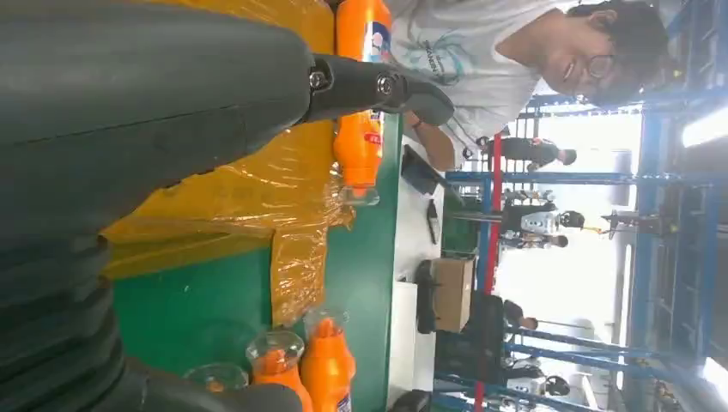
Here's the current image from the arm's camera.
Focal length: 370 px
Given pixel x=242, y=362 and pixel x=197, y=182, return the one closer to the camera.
Pixel x=197, y=182, I think.

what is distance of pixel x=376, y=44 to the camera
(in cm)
That's 53 cm.

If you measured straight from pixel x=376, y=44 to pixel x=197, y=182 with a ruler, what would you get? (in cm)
roughly 34 cm

